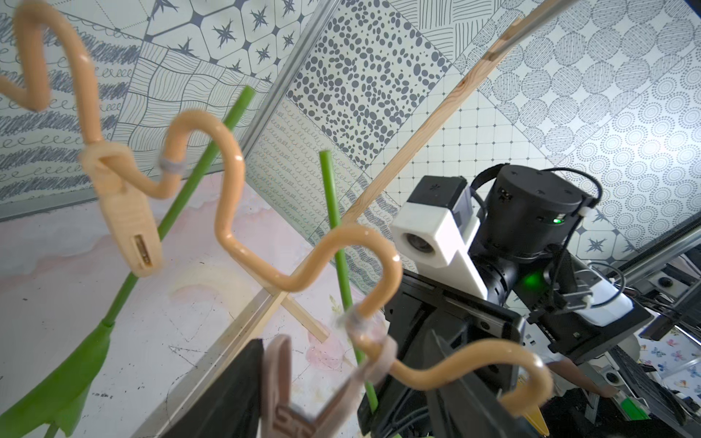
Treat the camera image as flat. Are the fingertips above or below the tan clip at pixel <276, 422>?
Above.
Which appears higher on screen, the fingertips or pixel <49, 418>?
The fingertips.
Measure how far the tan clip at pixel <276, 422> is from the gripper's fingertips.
3.0 centimetres.
